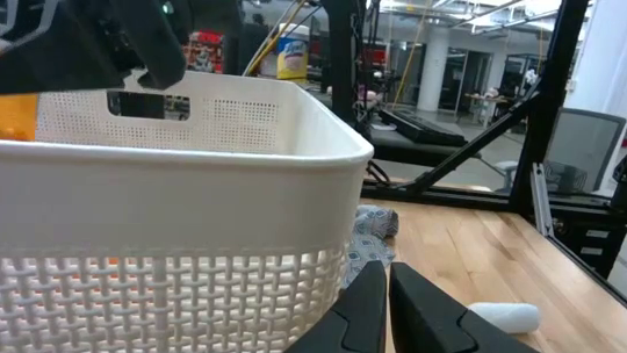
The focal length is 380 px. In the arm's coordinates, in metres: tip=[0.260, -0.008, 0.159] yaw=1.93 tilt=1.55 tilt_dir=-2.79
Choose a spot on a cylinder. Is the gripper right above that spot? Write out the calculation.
Cylinder: at (504, 316)
Spot straight below the gripper: below the picture
Error right in the picture ≈ 0.172 m
Error up in the picture ≈ 0.239 m
Picture right, in the arm's axes = (cos(yaw), sin(yaw)) = (cos(1.93), sin(1.93)) = (-0.352, 0.936)
Picture up, in the arm's axes = (-sin(yaw), cos(yaw)) = (-0.936, -0.352)
Move = error right · picture right + error up · picture up = 0.172 · (-0.352, 0.936) + 0.239 · (-0.936, -0.352) = (-0.284, 0.077) m
New position = tip + move = (0.260, -0.008) + (-0.284, 0.077) = (-0.024, 0.069) m
Length of the move = √((-0.284)² + 0.077²) = 0.294 m
Lined up (within 0.02 m)? 0.294 ≥ 0.02, so no
